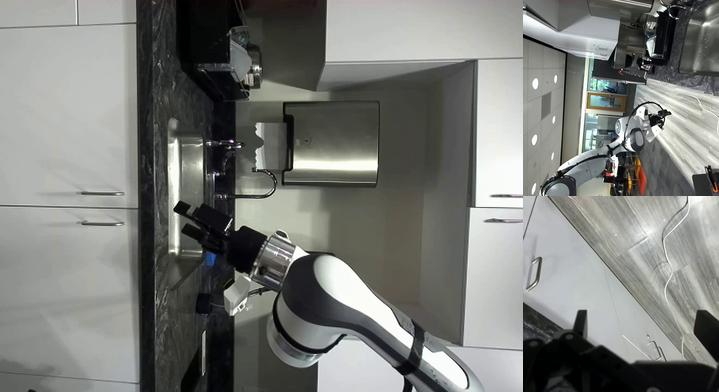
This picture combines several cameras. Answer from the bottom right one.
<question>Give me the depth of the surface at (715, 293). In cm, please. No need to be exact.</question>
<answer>About 173 cm</answer>
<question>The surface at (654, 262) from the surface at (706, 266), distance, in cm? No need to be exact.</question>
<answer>About 41 cm</answer>
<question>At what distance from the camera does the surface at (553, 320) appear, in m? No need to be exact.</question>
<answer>About 0.41 m</answer>
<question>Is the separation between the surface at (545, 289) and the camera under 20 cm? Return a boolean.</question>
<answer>False</answer>
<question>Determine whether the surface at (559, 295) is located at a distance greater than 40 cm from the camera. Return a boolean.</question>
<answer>True</answer>
